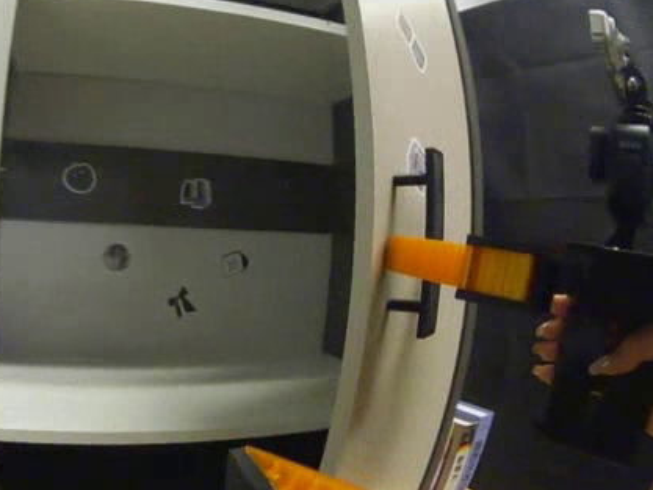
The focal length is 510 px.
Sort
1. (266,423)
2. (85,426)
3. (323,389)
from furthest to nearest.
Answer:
1. (323,389)
2. (266,423)
3. (85,426)

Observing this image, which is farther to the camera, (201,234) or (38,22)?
(201,234)

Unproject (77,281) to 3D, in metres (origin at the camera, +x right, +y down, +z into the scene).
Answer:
(-0.324, 0.057, 0.597)

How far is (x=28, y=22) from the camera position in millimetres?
404

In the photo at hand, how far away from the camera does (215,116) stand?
69.6cm

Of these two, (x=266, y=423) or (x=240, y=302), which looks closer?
(x=266, y=423)

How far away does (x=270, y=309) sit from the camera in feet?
2.467

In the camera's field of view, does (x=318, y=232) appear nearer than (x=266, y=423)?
No

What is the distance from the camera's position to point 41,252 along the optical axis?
56.9cm

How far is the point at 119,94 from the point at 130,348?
0.407 metres

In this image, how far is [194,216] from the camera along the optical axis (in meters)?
0.679

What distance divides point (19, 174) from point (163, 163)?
0.200 m

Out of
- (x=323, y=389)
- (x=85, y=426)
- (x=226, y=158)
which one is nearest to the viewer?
(x=85, y=426)

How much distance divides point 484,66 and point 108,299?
1.453m

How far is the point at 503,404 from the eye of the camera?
1.416m

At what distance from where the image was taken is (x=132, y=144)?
0.632m

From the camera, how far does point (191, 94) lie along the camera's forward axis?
67.7 cm

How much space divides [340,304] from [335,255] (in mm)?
85

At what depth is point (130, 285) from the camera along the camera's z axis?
2.086 ft

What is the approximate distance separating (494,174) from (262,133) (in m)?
1.005

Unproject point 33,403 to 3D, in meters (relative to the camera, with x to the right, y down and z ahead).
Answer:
(-0.269, 0.184, 0.404)

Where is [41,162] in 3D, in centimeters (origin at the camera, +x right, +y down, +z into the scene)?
(-36.3, -12.5, 56.3)

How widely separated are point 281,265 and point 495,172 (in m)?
1.010
